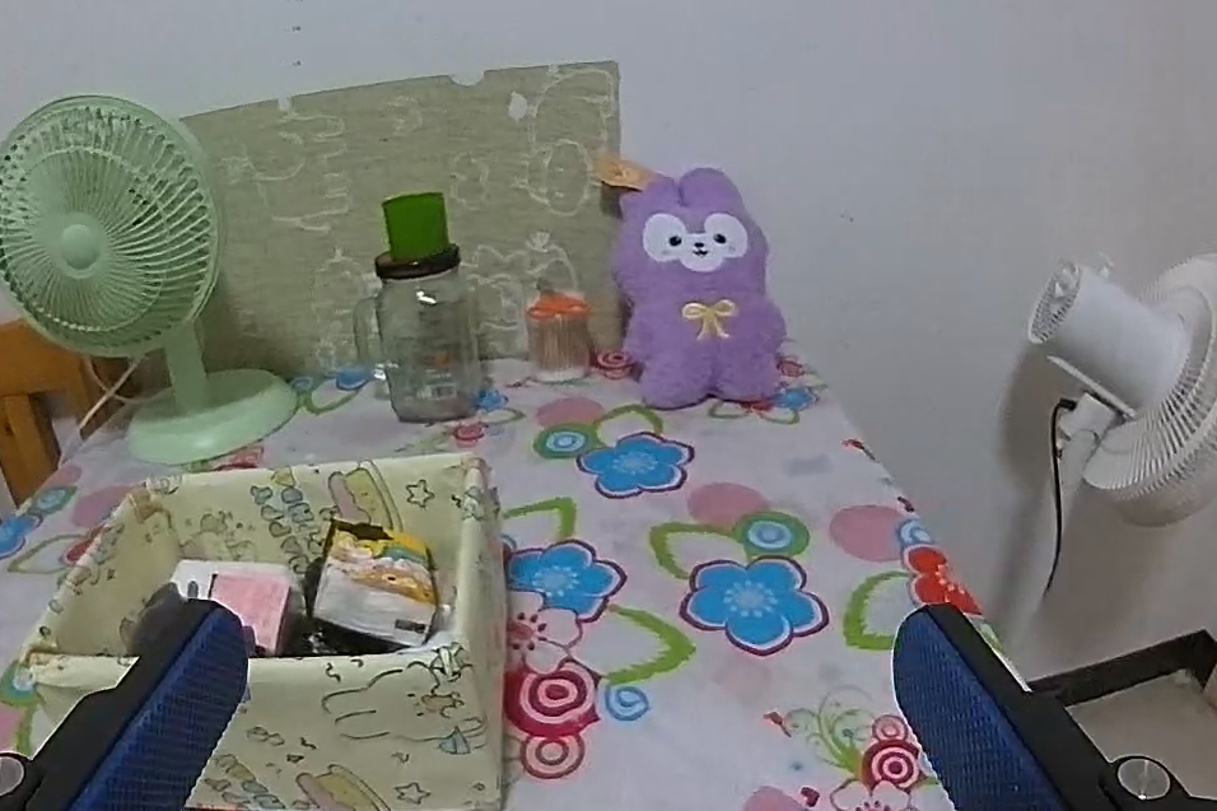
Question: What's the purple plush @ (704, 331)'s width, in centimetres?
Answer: 11.7

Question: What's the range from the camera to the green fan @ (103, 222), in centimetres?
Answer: 50.2

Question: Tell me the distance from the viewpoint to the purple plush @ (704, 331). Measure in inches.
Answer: 25.0

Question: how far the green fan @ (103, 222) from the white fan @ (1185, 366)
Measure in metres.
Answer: 0.948

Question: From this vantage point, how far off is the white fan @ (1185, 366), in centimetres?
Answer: 58.2

